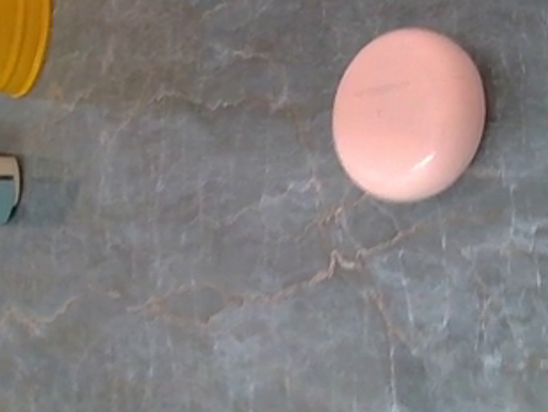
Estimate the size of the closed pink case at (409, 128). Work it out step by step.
Physical size ≈ 4.8 cm
Edges: (409, 29), (409, 201)
Size in pixels = 201 - 29 = 172 px
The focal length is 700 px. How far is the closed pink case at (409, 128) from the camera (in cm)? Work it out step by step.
Depth = focal length × physical size / size in pixels = 700 × 4.8 / 172 = 19.5 cm
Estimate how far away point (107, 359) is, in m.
0.37
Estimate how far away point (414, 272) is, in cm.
21.1
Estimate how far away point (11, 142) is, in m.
0.50
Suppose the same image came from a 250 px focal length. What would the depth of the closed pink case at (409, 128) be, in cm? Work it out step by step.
Depth = focal length × physical size / size in pixels = 250 × 4.8 / 172 = 7.0 cm
